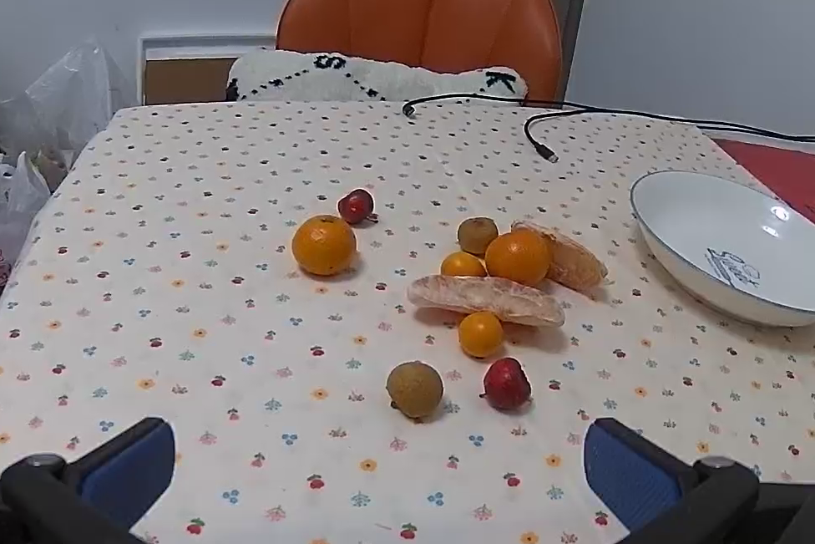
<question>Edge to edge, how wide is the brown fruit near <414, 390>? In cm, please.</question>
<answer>It measures about 2.9 cm.</answer>
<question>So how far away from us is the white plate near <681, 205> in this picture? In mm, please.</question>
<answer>About 498 mm.</answer>
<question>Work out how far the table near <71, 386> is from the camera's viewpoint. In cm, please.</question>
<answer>The table near <71, 386> sits about 29.2 cm away.</answer>
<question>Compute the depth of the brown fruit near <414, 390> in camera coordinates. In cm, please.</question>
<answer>29.7 cm.</answer>
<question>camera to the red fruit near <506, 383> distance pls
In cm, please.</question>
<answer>I'd say 30.5 cm.</answer>
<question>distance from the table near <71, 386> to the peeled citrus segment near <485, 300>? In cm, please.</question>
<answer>About 23.3 cm.</answer>
